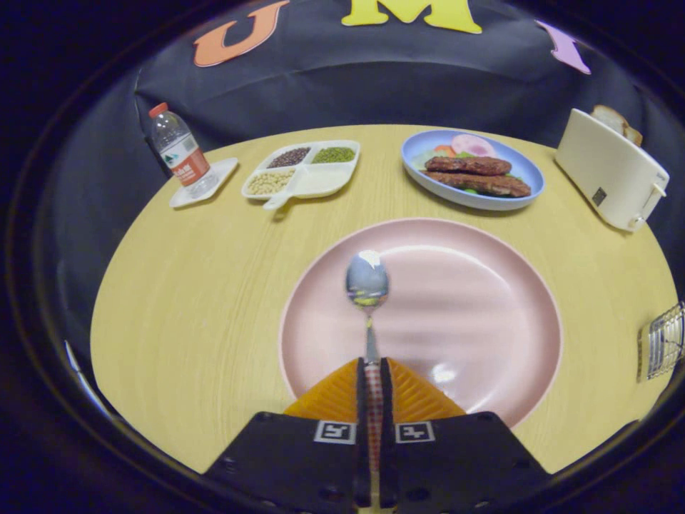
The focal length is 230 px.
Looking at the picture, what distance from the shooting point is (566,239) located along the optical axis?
0.577 feet

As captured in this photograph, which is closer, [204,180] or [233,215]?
[233,215]

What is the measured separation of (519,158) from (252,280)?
1.367ft

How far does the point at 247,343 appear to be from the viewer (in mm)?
170

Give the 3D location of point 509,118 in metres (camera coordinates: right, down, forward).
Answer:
(0.415, -0.438, 0.373)

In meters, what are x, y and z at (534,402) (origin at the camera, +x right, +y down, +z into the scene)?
(0.120, 0.113, 0.078)

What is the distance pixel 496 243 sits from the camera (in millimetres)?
159

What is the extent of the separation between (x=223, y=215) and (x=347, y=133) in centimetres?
30.1

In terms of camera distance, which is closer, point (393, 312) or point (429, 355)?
point (429, 355)

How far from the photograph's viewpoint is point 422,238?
19.3cm

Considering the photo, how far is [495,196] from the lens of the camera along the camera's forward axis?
0.679 feet

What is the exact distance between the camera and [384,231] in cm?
19.3

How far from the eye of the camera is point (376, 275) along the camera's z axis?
17.1 cm

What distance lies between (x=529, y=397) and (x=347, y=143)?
42.1 cm

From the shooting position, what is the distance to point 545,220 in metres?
0.201

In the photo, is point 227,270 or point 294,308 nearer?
point 294,308

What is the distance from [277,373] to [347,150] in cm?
33.7
